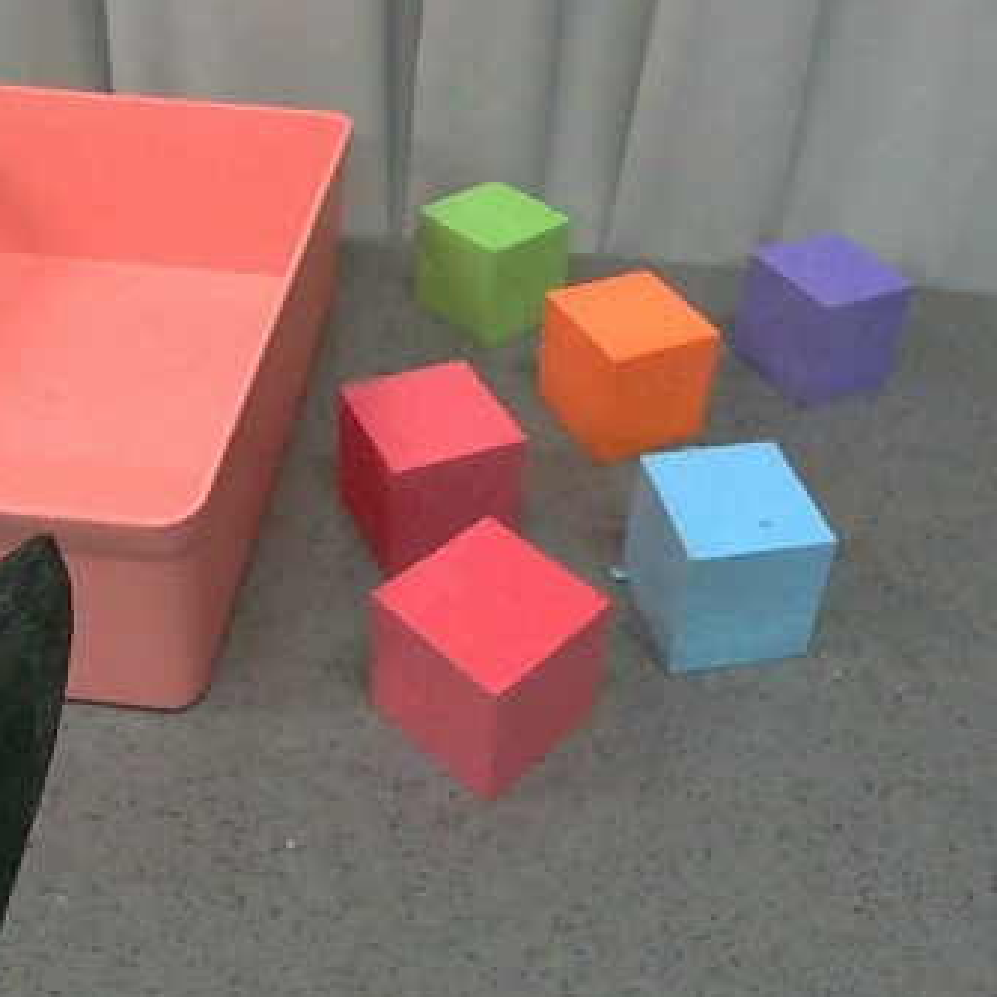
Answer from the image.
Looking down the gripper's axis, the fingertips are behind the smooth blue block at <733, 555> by 25.6 centimeters.
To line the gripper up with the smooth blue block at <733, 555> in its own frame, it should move 9.3 centimeters right and 20.5 centimeters down.
